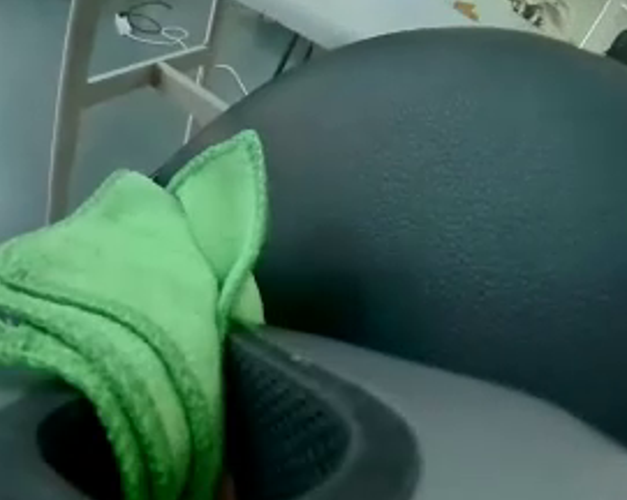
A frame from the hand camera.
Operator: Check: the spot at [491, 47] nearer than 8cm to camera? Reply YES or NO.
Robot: NO
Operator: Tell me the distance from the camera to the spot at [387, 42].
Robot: ~12.3cm
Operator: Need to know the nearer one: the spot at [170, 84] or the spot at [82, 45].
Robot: The spot at [82, 45]
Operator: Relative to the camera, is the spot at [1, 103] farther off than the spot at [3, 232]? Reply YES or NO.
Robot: YES
